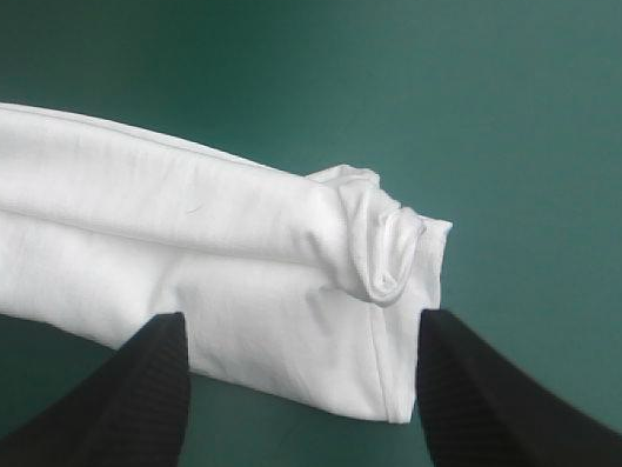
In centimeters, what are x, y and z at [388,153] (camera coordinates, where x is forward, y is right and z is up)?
(34.1, 4.6, 4.7)

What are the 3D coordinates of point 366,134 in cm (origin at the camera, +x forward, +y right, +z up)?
(34.3, 3.3, 5.9)

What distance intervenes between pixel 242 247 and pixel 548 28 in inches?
8.92

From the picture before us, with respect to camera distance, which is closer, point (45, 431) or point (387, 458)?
point (45, 431)

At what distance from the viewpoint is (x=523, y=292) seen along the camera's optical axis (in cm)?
32.1

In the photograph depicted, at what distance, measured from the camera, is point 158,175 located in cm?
33.3

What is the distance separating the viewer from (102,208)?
0.326m

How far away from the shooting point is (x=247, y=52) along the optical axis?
359 mm

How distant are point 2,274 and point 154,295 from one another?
0.083m

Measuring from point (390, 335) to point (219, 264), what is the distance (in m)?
0.100

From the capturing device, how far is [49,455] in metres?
0.072

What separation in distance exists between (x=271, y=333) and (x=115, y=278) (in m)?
0.091

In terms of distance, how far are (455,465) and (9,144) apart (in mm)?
319

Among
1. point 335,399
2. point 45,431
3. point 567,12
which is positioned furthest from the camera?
point 567,12

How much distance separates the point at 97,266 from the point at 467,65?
0.805ft

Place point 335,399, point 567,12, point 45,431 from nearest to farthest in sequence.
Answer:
1. point 45,431
2. point 335,399
3. point 567,12

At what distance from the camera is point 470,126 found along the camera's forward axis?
0.342 m

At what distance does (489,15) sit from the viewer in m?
0.357

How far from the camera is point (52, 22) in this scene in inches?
14.52

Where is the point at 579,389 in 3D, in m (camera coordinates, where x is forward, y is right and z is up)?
(0.310, 0.137, -0.079)

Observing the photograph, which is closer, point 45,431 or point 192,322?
point 45,431

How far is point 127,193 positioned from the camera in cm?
32.9
